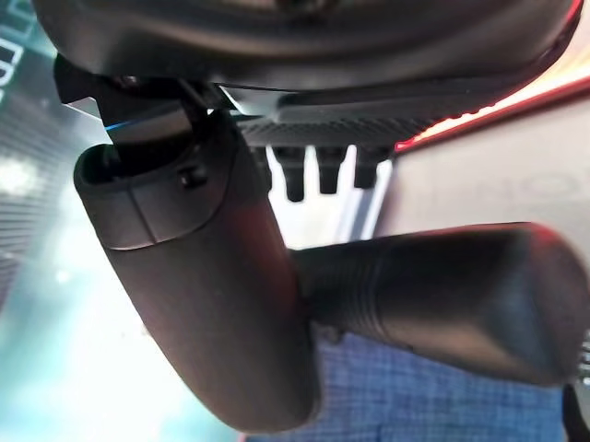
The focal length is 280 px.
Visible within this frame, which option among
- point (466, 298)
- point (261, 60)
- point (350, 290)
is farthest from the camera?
point (350, 290)

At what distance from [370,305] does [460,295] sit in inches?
1.29

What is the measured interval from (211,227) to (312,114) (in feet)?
0.11

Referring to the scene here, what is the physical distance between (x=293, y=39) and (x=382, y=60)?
16mm

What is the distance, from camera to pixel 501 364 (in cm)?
7.5

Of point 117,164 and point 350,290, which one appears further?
point 350,290

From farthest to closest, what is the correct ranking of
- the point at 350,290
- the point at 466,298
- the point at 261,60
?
the point at 350,290
the point at 466,298
the point at 261,60

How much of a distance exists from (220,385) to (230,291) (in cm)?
3.8

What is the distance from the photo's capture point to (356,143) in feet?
0.29

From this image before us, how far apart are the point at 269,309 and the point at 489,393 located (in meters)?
0.32

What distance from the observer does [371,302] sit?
0.315 ft

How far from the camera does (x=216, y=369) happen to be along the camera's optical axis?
8.3 centimetres

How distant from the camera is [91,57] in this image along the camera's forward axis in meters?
0.05

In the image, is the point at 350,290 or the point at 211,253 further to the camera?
the point at 350,290

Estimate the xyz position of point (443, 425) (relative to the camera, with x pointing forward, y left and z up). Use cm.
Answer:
(24.3, -13.2, -17.3)

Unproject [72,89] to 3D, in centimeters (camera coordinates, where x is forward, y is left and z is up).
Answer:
(5.4, 4.4, 2.8)

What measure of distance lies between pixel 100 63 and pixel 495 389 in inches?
15.26

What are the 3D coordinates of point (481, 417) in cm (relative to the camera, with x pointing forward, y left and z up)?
(26.5, -18.1, -18.1)

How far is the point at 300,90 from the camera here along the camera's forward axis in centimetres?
5.4

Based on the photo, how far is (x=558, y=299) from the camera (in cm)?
6.2

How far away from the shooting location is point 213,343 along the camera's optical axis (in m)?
0.08

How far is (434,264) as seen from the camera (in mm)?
78
